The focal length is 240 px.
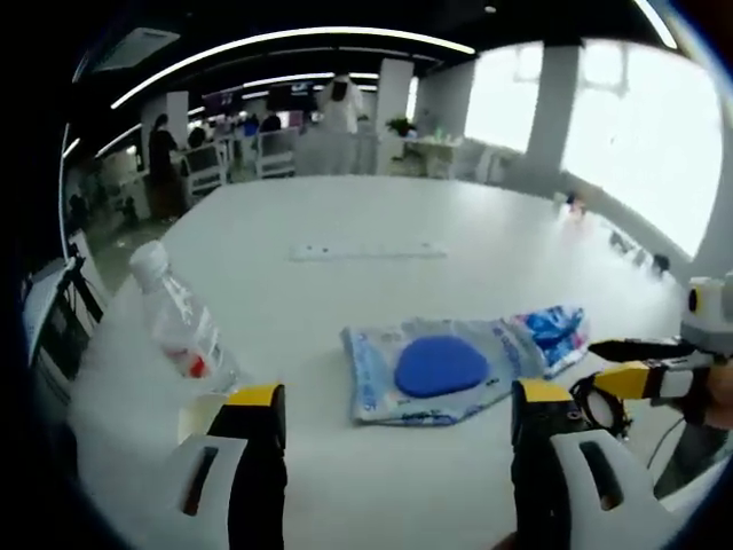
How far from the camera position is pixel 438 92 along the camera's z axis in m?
3.888

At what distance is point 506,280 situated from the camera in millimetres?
423

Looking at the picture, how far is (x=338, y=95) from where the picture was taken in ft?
6.062

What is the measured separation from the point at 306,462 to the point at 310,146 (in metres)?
1.306

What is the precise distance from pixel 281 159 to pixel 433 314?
2417 millimetres

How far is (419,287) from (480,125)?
12.935 ft

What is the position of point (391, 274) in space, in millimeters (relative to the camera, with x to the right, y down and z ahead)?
(1, -13, 401)

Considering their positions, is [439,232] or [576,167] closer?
[439,232]

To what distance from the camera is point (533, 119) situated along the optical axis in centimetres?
205.8

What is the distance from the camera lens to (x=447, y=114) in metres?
3.851

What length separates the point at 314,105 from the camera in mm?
2385

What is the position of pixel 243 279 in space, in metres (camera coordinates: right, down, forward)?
(-0.246, -0.006, 0.354)

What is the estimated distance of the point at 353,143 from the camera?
109.7 cm

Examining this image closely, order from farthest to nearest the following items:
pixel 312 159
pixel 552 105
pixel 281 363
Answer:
pixel 552 105
pixel 312 159
pixel 281 363

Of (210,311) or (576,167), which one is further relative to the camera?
(576,167)

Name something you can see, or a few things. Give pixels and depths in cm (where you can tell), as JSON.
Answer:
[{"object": "blue wrapper", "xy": [556, 328], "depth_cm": 29.4}, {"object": "blue disc", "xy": [441, 367], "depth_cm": 25.6}, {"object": "clear bottle", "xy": [181, 327]}]

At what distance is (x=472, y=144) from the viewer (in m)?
2.392

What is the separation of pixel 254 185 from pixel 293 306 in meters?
0.724
